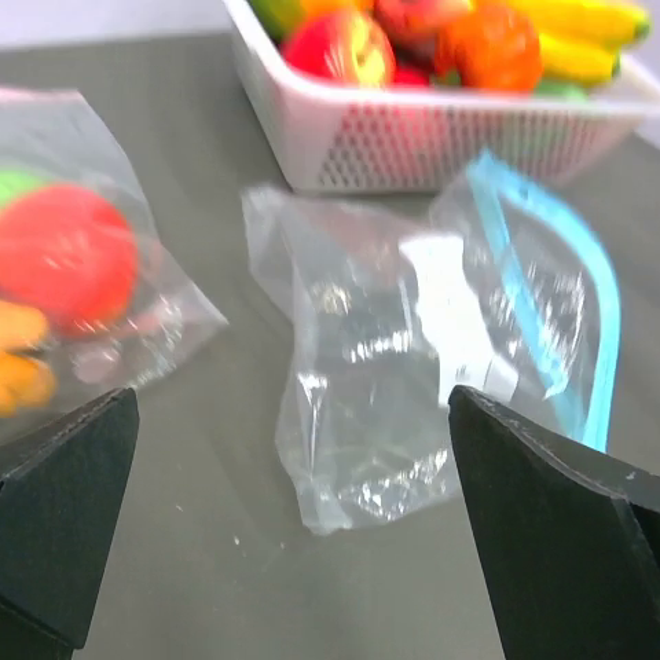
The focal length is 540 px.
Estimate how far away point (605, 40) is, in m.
0.407
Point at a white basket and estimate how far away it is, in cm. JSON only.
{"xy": [337, 138], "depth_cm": 36.5}
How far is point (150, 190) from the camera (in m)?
0.393
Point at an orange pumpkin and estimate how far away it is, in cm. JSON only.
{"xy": [490, 44], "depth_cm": 35.4}
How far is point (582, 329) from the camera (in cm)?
26.9
